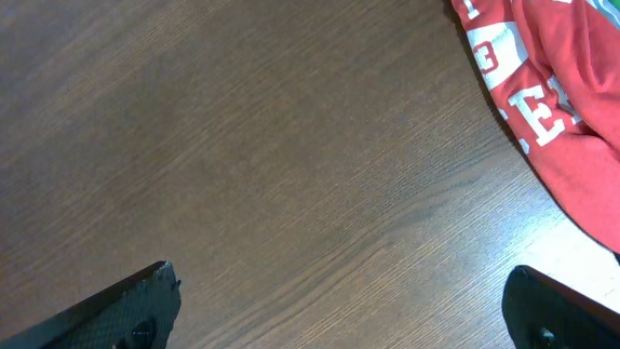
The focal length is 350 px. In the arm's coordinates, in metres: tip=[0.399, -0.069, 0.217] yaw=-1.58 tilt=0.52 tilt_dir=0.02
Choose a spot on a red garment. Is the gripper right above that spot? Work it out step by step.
Red garment: pixel (608, 152)
Where the gripper would land: (345, 213)
Gap right in the picture: about 0.226 m
Gap up in the picture: about 0.054 m
Picture right, in the arm's axes = (cos(yaw), sin(yaw)) = (cos(-1.58), sin(-1.58)) = (-0.009, -1.000)
Picture up, in the arm's axes = (-sin(yaw), cos(yaw)) = (1.000, -0.009)
Move = gap right * picture right + gap up * picture up = 0.226 * (-0.009, -1.000) + 0.054 * (1.000, -0.009) = (0.052, -0.226) m
Goal = tip + move = (0.399, -0.069) + (0.052, -0.226) = (0.451, -0.295) m
Distance to move = sqrt(0.052^2 + (-0.226)^2) = 0.232 m
Lined up (within 0.02 m)? 0.232 >= 0.02, so no
